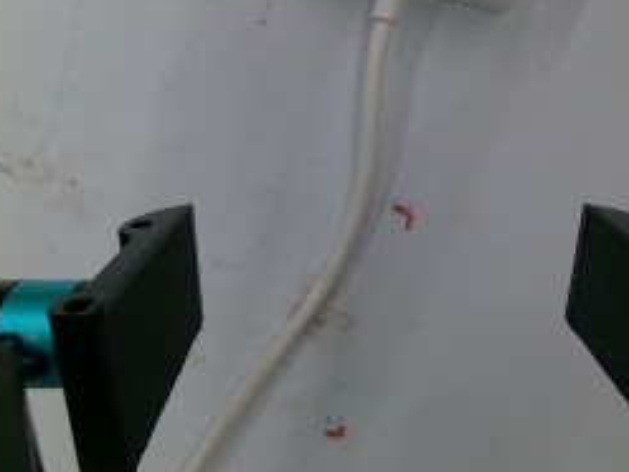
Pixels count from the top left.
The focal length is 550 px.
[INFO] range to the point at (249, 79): 22 cm
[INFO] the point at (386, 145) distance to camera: 21 cm
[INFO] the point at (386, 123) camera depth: 21 cm
